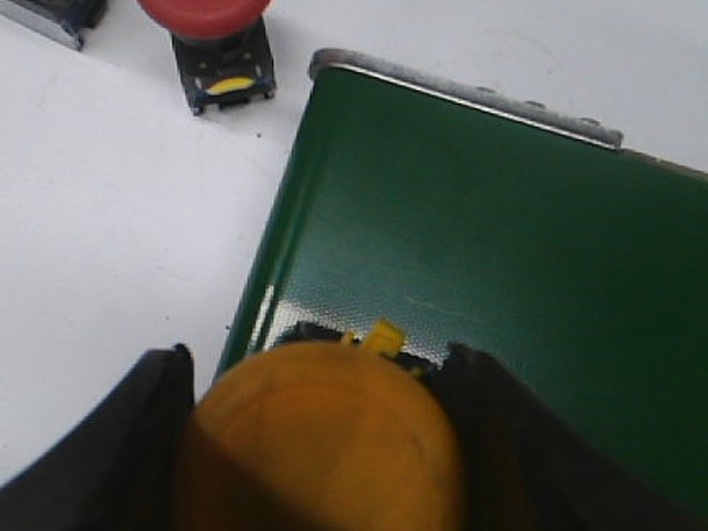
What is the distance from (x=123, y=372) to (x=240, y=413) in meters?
0.160

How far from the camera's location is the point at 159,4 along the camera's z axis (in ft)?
0.650

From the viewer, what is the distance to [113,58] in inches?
10.63

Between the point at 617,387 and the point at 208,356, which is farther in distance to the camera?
the point at 208,356

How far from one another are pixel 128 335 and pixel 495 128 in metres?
0.134

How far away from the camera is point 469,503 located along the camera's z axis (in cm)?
11.2

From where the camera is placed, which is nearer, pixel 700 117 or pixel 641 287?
pixel 641 287

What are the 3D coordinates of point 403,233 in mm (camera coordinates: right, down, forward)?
(12, -8, 201)

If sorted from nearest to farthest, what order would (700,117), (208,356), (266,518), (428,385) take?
1. (266,518)
2. (428,385)
3. (208,356)
4. (700,117)

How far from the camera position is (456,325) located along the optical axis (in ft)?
0.654

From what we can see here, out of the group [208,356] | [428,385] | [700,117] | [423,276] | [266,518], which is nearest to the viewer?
[266,518]

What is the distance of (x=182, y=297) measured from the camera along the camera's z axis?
0.261 m

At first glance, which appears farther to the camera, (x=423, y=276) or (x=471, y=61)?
(x=471, y=61)

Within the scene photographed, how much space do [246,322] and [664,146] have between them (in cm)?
16.6

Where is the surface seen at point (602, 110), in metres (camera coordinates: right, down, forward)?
(0.086, -0.054, 0.281)

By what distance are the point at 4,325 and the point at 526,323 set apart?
0.164 metres

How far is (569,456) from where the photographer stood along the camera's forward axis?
0.307 ft

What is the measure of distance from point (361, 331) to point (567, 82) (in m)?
0.137

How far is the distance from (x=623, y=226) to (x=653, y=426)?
1.92 inches

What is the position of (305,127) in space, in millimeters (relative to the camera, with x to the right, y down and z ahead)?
(-13, -36, 207)

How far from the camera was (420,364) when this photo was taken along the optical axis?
7.59 inches

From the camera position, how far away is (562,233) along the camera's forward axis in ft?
0.669

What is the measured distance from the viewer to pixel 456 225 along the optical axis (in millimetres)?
202
